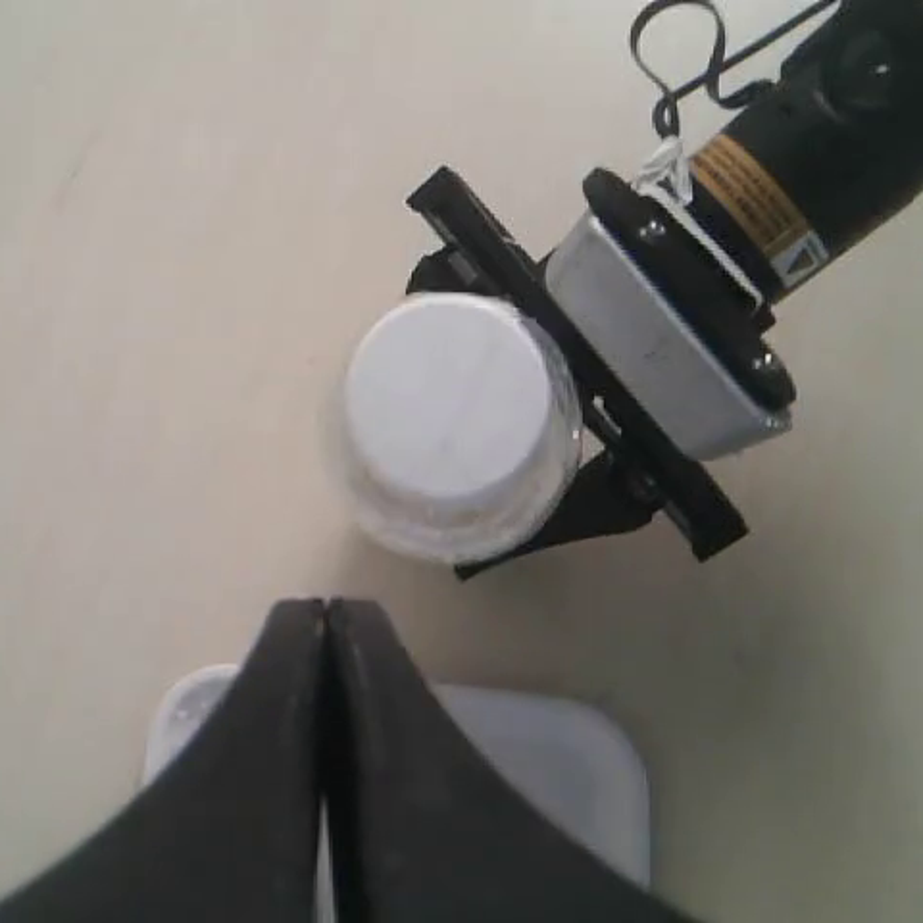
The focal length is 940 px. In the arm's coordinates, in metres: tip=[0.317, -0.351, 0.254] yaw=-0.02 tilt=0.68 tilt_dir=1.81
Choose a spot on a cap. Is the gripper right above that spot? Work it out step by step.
Cap: pixel (454, 414)
Where the gripper would land: (468, 693)
Offset right in the picture ≈ 0.013 m
Offset up in the picture ≈ 0.051 m
Picture right, in the arm's axes = (cos(yaw), sin(yaw)) = (cos(-0.02), sin(-0.02)) = (1.000, -0.020)
Picture up, in the arm's axes = (-sin(yaw), cos(yaw)) = (0.020, 1.000)
Move = offset right * picture right + offset up * picture up = 0.013 * (1.000, -0.020) + 0.051 * (0.020, 1.000) = (0.014, 0.051) m
Goal = tip + move = (0.317, -0.351) + (0.014, 0.051) = (0.331, -0.300) m
Length of the move = sqrt(0.014^2 + 0.051^2) = 0.053 m
Lined up (within 0.02 m)? 0.053 >= 0.02, so no
